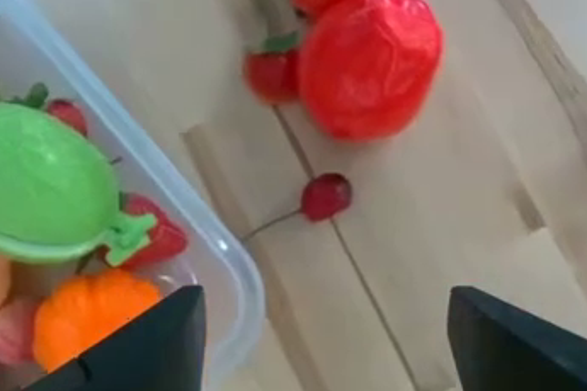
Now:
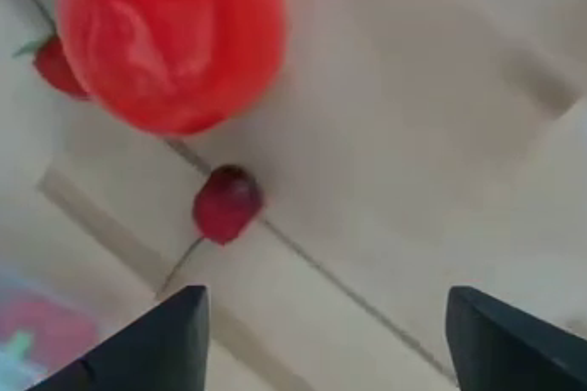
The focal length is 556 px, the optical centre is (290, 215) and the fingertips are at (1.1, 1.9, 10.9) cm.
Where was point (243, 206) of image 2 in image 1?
[340, 200]
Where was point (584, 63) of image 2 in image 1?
[550, 209]
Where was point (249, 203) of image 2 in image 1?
[343, 200]
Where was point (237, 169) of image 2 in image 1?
[343, 177]
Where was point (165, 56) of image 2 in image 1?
[381, 82]
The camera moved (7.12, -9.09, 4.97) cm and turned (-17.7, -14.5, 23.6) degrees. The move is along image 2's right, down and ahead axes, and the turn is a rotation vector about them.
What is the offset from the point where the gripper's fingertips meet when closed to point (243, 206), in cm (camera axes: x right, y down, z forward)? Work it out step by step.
Match in image 1: (340, 200)
Lens distortion: small
Corrected for the turn = (340, 200) rotated by (17.7, 14.5, -23.6) degrees = (444, -34)
Parallax in y = -34 - 206 = -240 px
Pixels from centre = -34 - 215 = -249 px
Depth = (focal length · move down - pixels from centre · move ahead) / parallax = (556 · (-9.09) - (-249) · 4.97) / (-240) = (-5054.04 - (-1237.53)) / (-240) = -3816.51 / (-240) = 15.9 cm
Right of the camera = (x - centre x) · depth / focal length = (243 - 290) · 15.9 / 556 = -1.3 cm
Down from the camera = (y - centre y) · depth / focal length = (206 - 215) · 15.9 / 556 = -0.3 cm
From the fingertips = (right, down, depth) - fingertips = (-1.3, -0.3, 15.9) - (1.1, 1.9, 10.9) = (-2.4, -2.2, 5.0) cm
Between the fingers? no
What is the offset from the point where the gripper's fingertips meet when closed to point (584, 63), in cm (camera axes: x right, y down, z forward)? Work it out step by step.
Match in image 1: (550, 209)
Lens distortion: small
Corrected for the turn = (550, 209) rotated by (17.7, 14.5, -23.6) degrees = (709, -154)
Parallax in y = -154 - 63 = -217 px
Pixels from centre = -154 - 215 = -369 px
Depth = (focal length · move down - pixels from centre · move ahead) / parallax = (556 · (-9.09) - (-369) · 4.97) / (-217) = (-5054.04 - (-1833.93)) / (-217) = -3220.11 / (-217) = 14.8 cm
Right of the camera = (x - centre x) · depth / focal length = (584 - 290) · 14.8 / 556 = 7.8 cm
Down from the camera = (y - centre y) · depth / focal length = (63 - 215) · 14.8 / 556 = -4.0 cm
From the fingertips = (right, down, depth) - fingertips = (7.8, -4.0, 14.8) - (1.1, 1.9, 10.9) = (6.7, -5.9, 3.9) cm
Between the fingers? no
